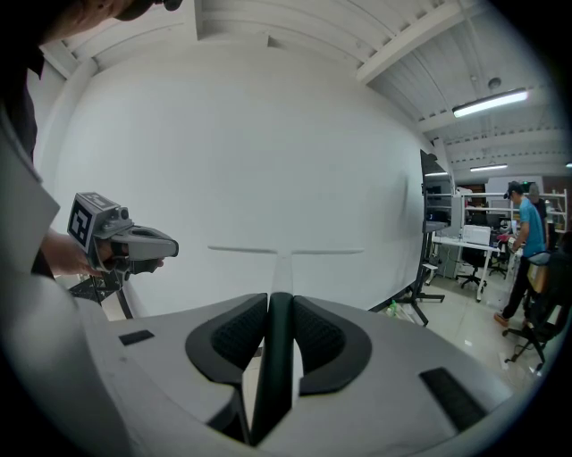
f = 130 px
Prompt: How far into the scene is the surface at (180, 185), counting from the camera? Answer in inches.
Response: Close to 24.6 in.

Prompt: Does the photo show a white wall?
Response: yes

